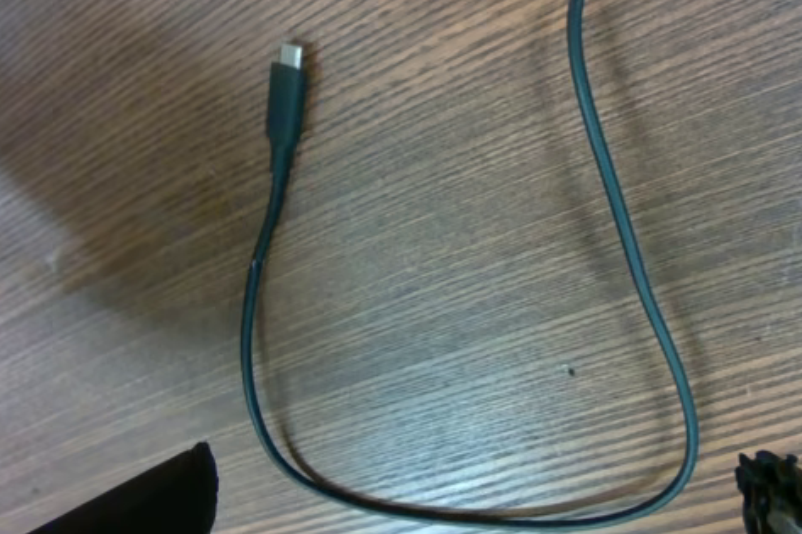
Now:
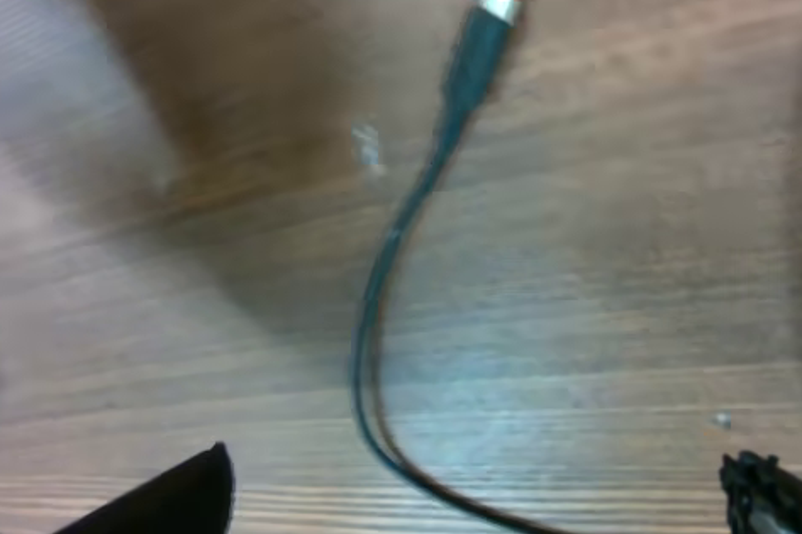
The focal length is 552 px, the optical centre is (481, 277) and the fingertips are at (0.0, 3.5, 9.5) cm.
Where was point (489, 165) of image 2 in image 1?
[320, 188]
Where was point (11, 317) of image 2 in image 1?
out of view
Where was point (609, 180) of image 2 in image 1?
[416, 181]
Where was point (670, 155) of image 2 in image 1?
[457, 150]
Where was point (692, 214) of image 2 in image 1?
[487, 195]
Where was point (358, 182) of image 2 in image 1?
[223, 225]
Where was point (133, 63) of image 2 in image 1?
[10, 160]
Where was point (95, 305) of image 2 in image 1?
[11, 393]
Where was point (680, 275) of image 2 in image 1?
[494, 248]
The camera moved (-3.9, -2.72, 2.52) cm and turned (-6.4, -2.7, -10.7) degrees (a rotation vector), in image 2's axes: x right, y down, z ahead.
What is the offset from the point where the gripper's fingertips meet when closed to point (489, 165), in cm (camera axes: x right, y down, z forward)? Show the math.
Match in image 1: (320, 188)
Lens distortion: small
With the camera's turn undone = (320, 188) rotated by (6.4, 2.7, 10.7) degrees = (369, 98)
Parallax in x = 369 - 489 = -120 px
Pixels from centre = 369 - 481 = -112 px
Depth = (focal length × move right - pixels from centre × move ahead) / parallax = (552 × (-3.9) - (-112) × 2.52) / (-120) = (-2152.8 - (-282.24)) / (-120) = -1870.56 / (-120) = 15.6 cm
Right of the camera = (x - centre x) × depth / focal length = (489 - 481) × 15.6 / 552 = 0.2 cm
Down from the camera = (y - centre y) × depth / focal length = (165 - 277) × 15.6 / 552 = -3.2 cm
From the fingertips = (right, down, depth) - fingertips = (0.2, -3.2, 15.6) - (0.0, 3.5, 9.5) = (0.2, -6.7, 6.1) cm
Would the fingertips close on that exact spot? no
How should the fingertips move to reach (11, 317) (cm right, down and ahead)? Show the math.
Match in image 1: out of view, so can't triangulate
Estimated depth ≈ 25.0 cm
Right of the camera ≈ -21.6 cm
Down from the camera ≈ 1.8 cm
From the fingertips = (right, down, depth) - fingertips = (-21.6, 1.8, 25.0) - (0.0, 3.5, 9.5) = (-21.6, -1.7, 15.5) cm
Would the fingertips close on that exact spot? no
